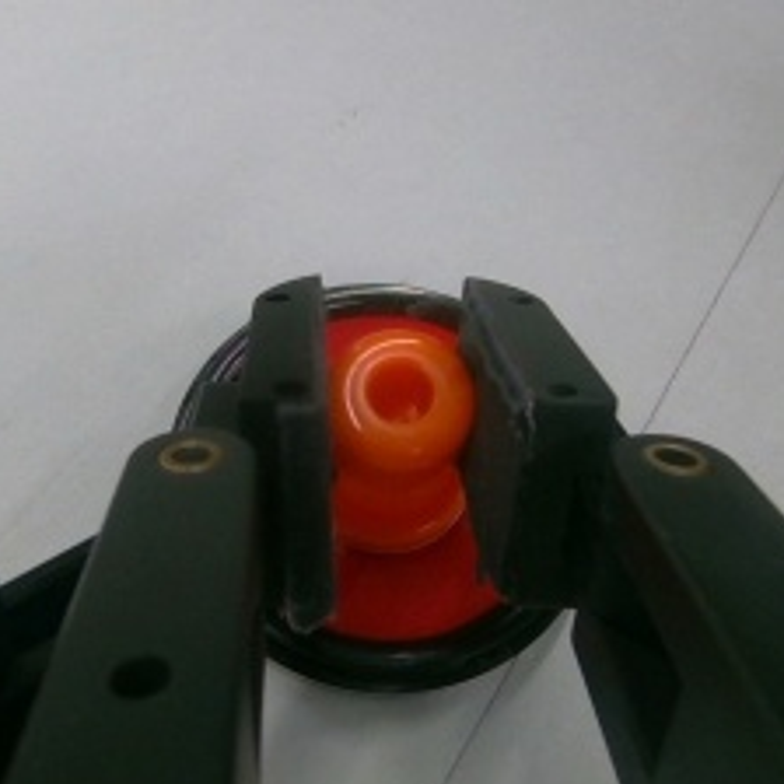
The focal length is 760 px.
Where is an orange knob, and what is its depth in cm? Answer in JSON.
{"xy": [397, 376], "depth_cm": 10.2}
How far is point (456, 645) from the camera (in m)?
0.11
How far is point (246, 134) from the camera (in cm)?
16.4
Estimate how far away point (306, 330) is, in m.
0.09
